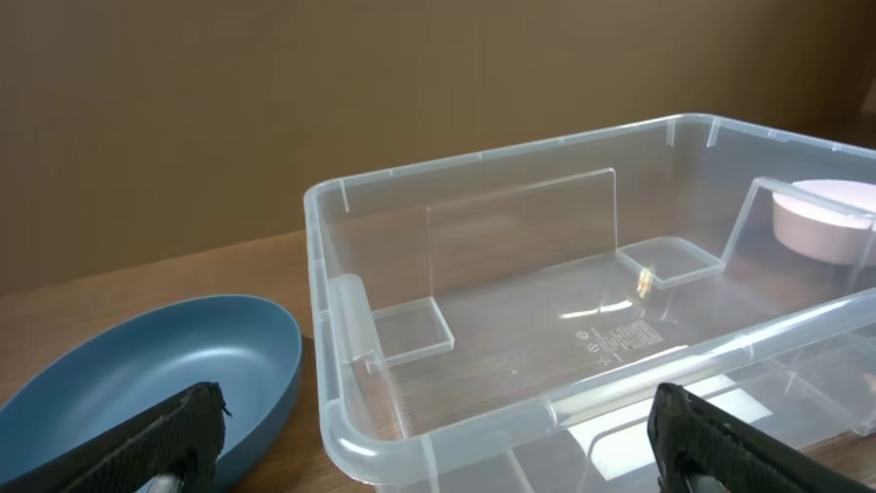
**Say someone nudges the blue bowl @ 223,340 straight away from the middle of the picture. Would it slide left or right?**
left

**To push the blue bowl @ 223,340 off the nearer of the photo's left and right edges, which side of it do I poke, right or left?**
right

